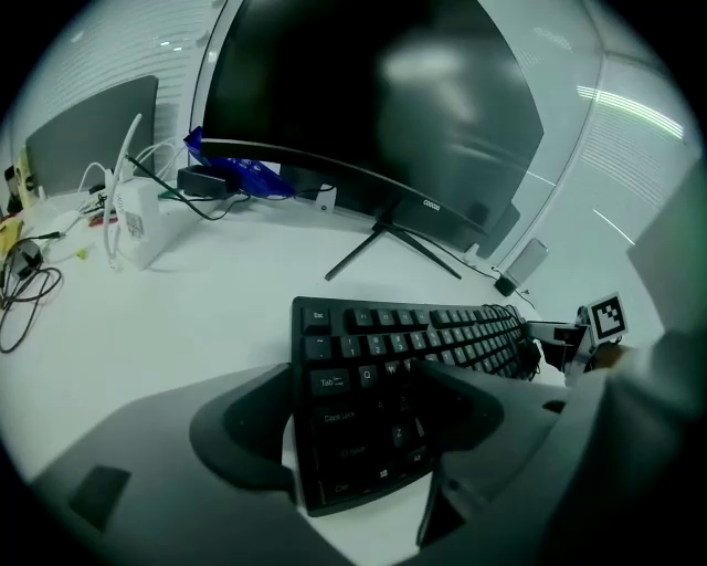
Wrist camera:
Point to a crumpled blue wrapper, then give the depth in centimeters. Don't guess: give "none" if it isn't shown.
(x=239, y=178), 19.3 centimeters
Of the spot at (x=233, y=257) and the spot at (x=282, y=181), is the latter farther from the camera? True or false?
True.
